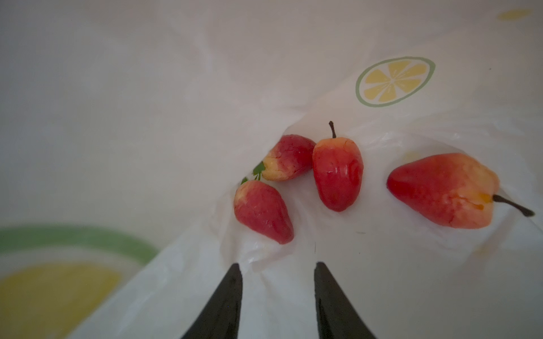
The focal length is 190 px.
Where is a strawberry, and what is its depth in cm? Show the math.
Pixel: (262, 211)
Edges: (235, 195), (291, 223)
Size in the image = sqrt((291 - 235)^2 + (223 - 195)^2) = 63 px
Real size: about 6.4 cm
Depth = focal length * real size / size in the image = 190 * 6.4 / 63 = 19.3 cm
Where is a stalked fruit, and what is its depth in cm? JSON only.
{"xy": [338, 173], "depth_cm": 18.1}
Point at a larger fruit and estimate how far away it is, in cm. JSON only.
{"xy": [443, 191], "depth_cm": 14.7}
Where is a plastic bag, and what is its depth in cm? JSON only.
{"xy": [382, 264], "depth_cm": 16.8}
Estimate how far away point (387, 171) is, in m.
0.21
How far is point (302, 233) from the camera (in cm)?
20.4
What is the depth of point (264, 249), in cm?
20.8
